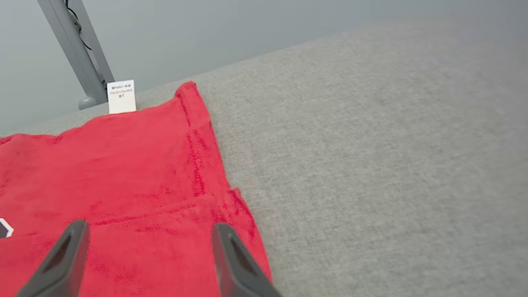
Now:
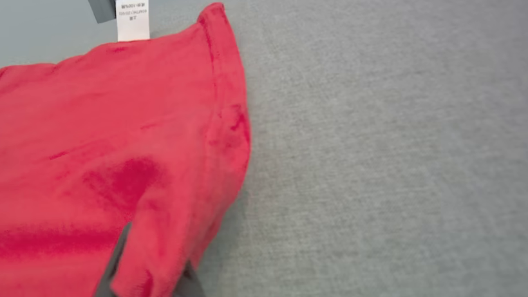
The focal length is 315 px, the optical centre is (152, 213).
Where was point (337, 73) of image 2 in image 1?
[336, 225]
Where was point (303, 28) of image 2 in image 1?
[294, 154]
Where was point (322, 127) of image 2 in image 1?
out of view
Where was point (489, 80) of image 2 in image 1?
[501, 243]
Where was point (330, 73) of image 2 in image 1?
[328, 224]
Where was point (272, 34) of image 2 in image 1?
[261, 161]
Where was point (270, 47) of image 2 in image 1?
[261, 181]
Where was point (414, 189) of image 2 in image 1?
out of view
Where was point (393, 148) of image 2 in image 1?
out of view
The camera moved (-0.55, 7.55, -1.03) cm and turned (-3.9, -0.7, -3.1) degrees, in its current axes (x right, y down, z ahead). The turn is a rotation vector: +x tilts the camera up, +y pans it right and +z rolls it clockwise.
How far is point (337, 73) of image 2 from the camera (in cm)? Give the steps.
Same point in image 1: (336, 225)
Lens distortion: small
Without the rotation = (336, 225) rotated by (3.9, 0.7, 3.1) degrees = (341, 214)
Parallax in y = 214 - 73 = 141 px
Pixels from centre = 214 - 213 = 1 px
Depth = (focal length * move down - pixels from centre * move ahead) / parallax = (315 * 7.55 - 1 * (-1.03)) / 141 = (2378.25 - (-1.03)) / 141 = 2379.28 / 141 = 16.9 cm
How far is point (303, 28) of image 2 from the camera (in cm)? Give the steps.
Same point in image 1: (294, 154)
Lens distortion: small
Without the rotation = (294, 154) rotated by (3.9, 0.7, 3.1) degrees = (304, 139)
Parallax in y = 139 - 28 = 111 px
Pixels from centre = 139 - 213 = -74 px
Depth = (focal length * move down - pixels from centre * move ahead) / parallax = (315 * 7.55 - (-74) * (-1.03)) / 111 = (2378.25 - 76.22) / 111 = 2302.03 / 111 = 20.7 cm
